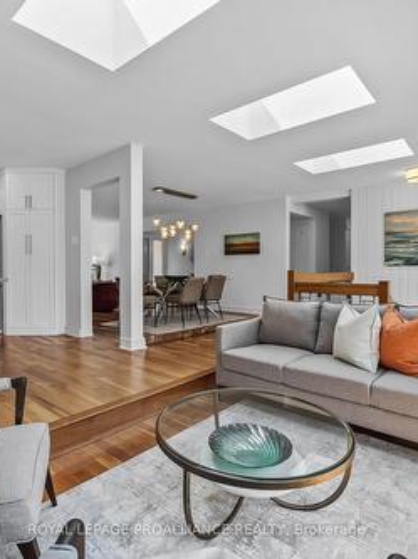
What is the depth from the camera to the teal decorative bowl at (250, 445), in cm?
158.3
